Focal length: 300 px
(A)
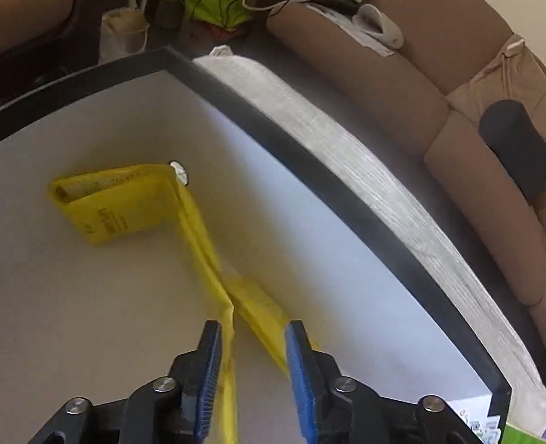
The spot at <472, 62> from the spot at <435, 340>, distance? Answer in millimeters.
They're about 1207 mm apart.
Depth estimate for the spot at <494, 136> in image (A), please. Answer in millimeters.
802 mm or so.
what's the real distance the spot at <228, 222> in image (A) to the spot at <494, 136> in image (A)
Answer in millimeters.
Somewhere around 1068 mm.
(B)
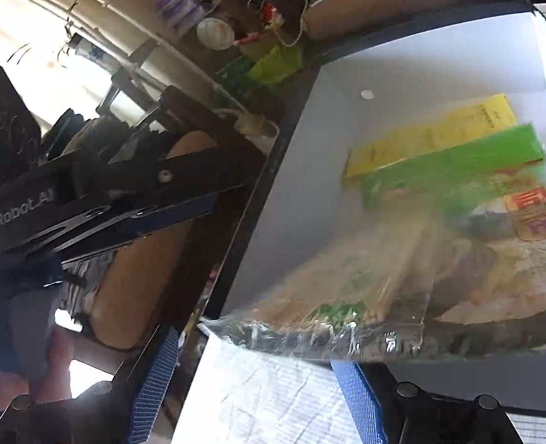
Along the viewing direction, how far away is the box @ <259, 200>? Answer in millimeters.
Roughly 260 mm from the viewpoint.
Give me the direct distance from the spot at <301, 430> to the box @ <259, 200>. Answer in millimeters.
Roughly 213 mm.
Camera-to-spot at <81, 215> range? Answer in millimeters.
The spot at <81, 215> sits about 73 mm away.
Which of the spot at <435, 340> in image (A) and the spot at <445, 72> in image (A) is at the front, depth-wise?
It looks like the spot at <435, 340> in image (A) is nearer.
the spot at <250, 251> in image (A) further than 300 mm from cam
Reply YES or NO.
NO.
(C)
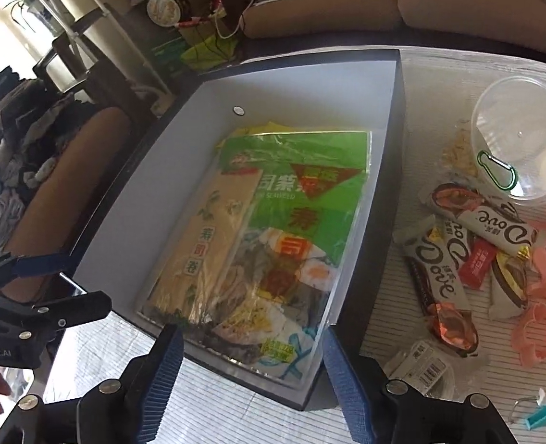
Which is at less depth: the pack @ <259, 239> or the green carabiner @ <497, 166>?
It looks like the green carabiner is nearer.
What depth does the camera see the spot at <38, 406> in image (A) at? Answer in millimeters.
The spot at <38, 406> in image (A) sits about 99 mm away.
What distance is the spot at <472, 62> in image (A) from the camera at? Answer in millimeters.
Its depth is about 832 mm.
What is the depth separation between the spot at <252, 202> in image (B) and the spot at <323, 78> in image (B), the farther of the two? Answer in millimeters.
by 75 mm
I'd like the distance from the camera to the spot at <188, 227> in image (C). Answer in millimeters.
That's 357 mm.
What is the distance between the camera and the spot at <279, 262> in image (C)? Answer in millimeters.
Somewhere near 281 mm.
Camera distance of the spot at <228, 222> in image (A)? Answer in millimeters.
Roughly 178 mm.
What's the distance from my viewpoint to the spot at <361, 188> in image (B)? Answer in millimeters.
Approximately 320 mm.
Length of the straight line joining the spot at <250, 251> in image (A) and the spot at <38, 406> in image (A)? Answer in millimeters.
About 159 mm, straight-line.
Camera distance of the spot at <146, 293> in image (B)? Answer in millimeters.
It's about 712 mm away.
